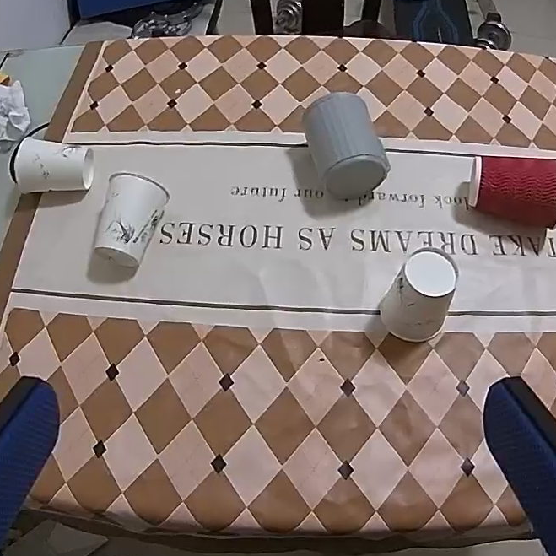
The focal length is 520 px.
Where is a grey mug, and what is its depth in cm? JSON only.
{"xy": [345, 157], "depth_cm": 53.5}
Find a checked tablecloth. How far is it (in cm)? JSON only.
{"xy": [265, 417], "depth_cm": 46.4}
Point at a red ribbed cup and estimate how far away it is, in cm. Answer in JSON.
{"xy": [518, 191], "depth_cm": 52.2}
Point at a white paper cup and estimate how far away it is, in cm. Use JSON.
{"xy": [418, 294], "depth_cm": 43.9}
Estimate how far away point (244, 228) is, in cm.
57.9
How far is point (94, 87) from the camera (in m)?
0.721
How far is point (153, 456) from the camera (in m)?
0.446
